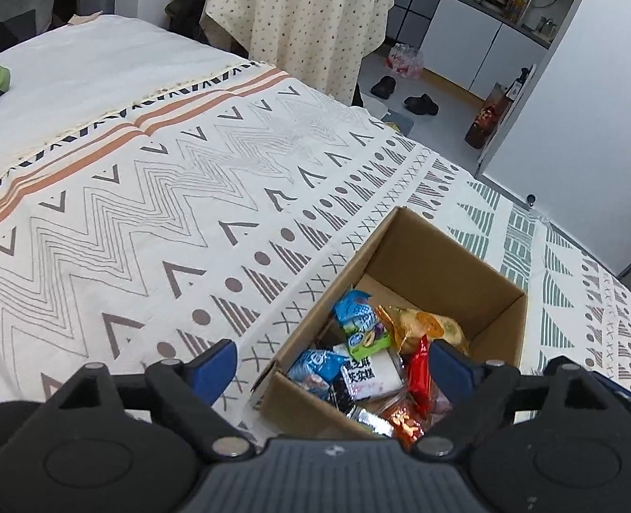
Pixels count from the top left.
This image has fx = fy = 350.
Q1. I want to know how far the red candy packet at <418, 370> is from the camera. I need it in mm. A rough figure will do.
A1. 266

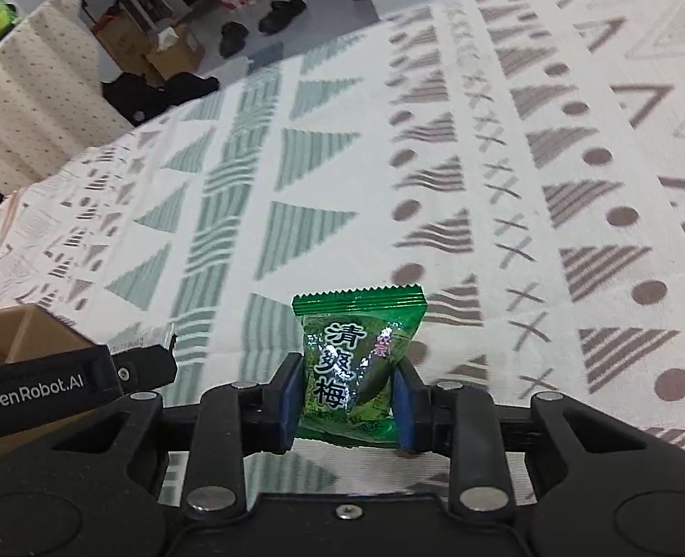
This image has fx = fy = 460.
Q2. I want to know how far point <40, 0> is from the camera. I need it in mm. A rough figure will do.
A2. 1264

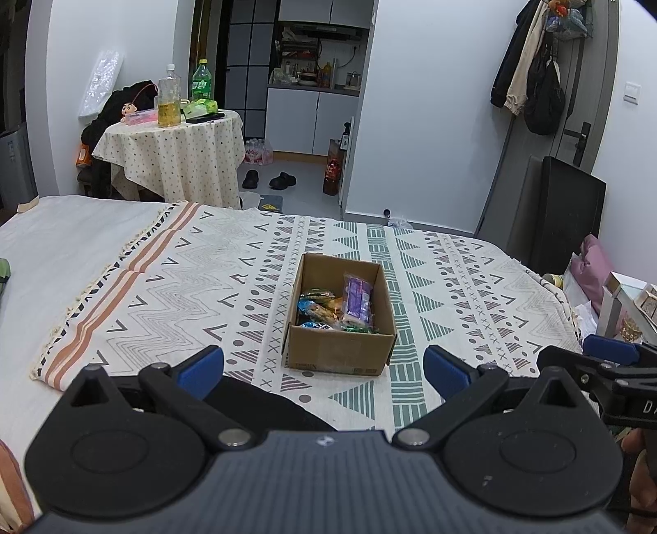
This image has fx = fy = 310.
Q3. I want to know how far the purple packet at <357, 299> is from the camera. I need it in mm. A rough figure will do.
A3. 529

